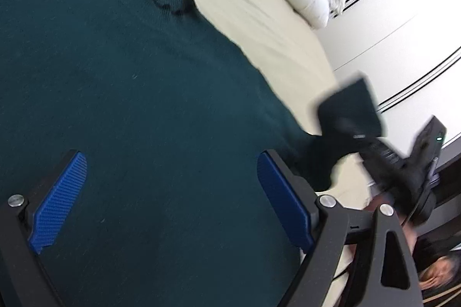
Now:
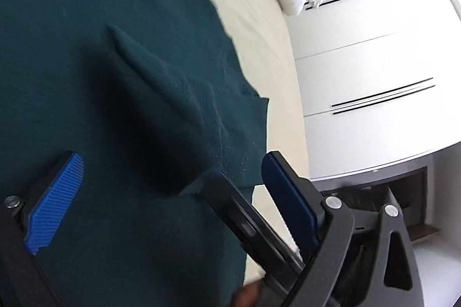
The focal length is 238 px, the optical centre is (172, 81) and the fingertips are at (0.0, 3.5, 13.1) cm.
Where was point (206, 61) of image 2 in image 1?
[240, 91]
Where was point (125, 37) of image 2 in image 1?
[176, 85]
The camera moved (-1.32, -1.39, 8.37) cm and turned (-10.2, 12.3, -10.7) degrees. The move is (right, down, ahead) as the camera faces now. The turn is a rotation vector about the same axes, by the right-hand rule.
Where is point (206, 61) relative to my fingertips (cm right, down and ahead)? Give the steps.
In image 1: (240, 91)
Lens distortion: too large to triangulate
Estimated depth ~ 28.3 cm
Right of the camera = (x - centre x) * depth / focal length = (206 - 172) * 28.3 / 238 = 4.0 cm
Down from the camera = (y - centre y) * depth / focal length = (61 - 81) * 28.3 / 238 = -2.4 cm
From the fingertips = (right, down, depth) - fingertips = (4.0, -2.4, 28.3) - (0.0, 3.5, 13.1) = (4.0, -5.9, 15.2) cm
Between the fingers? no
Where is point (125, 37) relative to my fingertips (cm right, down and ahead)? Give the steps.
In image 1: (176, 85)
Lens distortion: small
With the camera's turn undone = (176, 85) rotated by (10.2, -12.3, 10.7) degrees = (127, 38)
Shift in x = 127 - 125 = 2 px, too small to triangulate
Estimated depth ~ 16.3 cm
Right of the camera = (x - centre x) * depth / focal length = (125 - 172) * 16.3 / 238 = -3.2 cm
Down from the camera = (y - centre y) * depth / focal length = (37 - 81) * 16.3 / 238 = -3.0 cm
From the fingertips = (right, down, depth) - fingertips = (-3.2, -3.0, 16.3) - (0.0, 3.5, 13.1) = (-3.2, -6.5, 3.2) cm
Between the fingers? no
